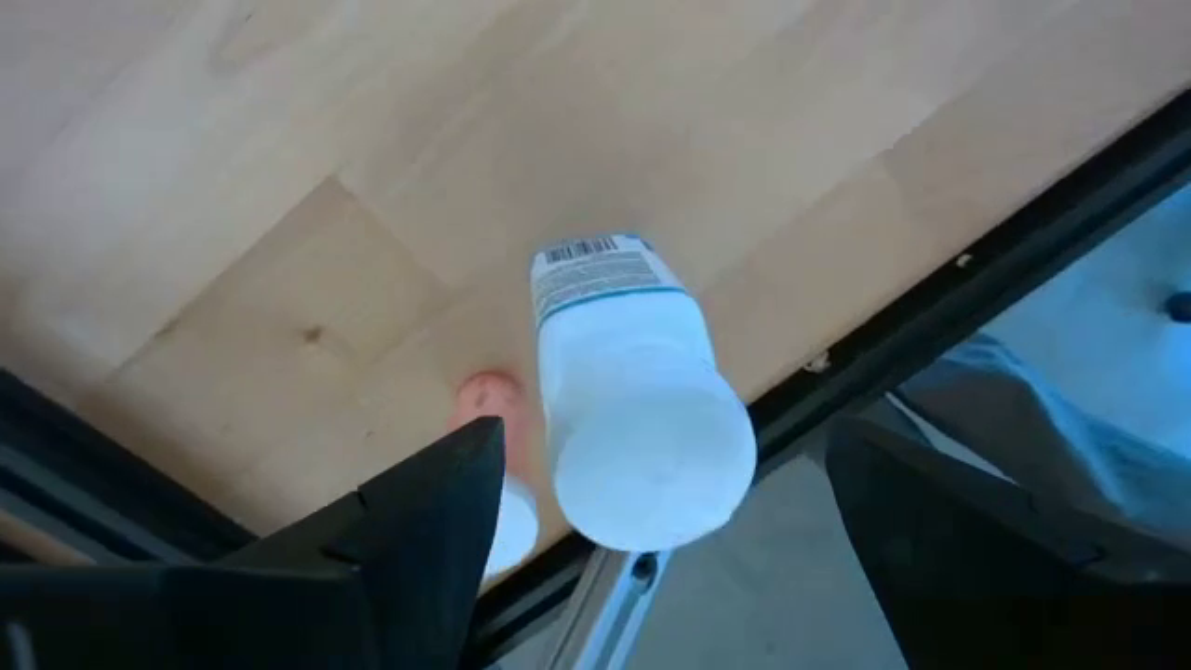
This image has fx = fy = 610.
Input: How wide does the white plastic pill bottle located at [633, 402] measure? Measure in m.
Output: 0.037 m
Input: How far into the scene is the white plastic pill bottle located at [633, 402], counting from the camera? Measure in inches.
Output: 4.3 in
